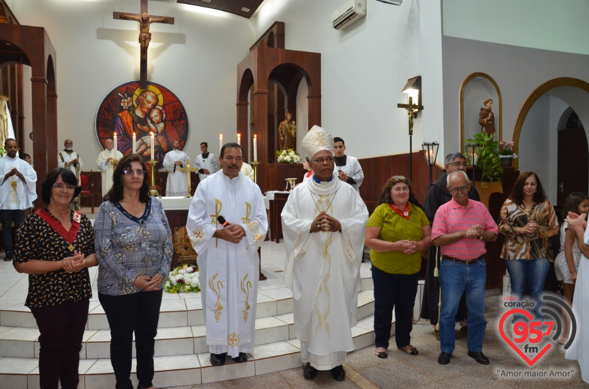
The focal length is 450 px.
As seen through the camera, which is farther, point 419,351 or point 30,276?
point 419,351

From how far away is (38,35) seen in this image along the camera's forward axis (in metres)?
8.09

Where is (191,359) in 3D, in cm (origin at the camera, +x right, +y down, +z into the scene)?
(-83, 134, 363)

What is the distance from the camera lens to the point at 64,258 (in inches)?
107

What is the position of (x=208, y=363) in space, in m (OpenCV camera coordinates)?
(-0.68, 1.34, 3.56)

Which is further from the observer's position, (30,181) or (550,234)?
(30,181)

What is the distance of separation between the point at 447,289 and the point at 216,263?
1895 millimetres

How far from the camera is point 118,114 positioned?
1241 centimetres

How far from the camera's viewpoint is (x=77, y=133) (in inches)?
478

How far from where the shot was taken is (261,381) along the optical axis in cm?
349

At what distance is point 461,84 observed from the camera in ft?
20.0

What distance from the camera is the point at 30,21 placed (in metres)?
11.8

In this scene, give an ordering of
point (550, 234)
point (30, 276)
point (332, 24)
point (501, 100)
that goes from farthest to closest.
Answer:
point (332, 24) > point (501, 100) > point (550, 234) > point (30, 276)

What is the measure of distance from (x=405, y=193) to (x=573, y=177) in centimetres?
643

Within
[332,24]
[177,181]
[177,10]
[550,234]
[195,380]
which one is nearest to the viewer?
[195,380]

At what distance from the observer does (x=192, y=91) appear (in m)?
13.1

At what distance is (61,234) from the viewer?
2.72 m

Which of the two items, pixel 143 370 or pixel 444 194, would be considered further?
pixel 444 194

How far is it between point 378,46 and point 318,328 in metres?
5.45

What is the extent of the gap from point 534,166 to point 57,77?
460 inches

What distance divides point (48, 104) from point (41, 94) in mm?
1618

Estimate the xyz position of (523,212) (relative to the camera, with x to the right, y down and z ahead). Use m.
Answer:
(2.17, 0.17, 4.25)

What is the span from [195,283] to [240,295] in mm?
1296
